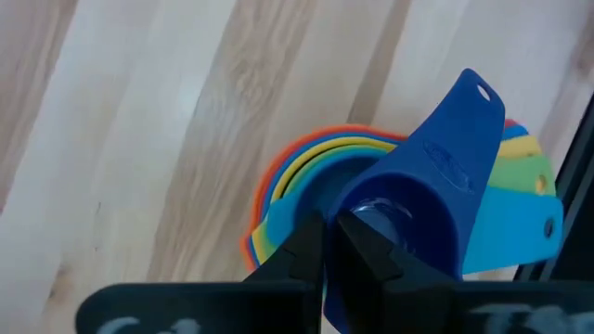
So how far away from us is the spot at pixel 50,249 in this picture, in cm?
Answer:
19.8 centimetres
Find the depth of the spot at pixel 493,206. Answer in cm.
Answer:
13.5 centimetres
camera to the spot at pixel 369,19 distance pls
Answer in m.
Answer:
0.195 metres
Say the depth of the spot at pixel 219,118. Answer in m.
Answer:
0.196 metres
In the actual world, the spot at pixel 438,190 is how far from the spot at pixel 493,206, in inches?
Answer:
1.8 inches
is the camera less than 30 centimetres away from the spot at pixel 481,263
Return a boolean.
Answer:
true
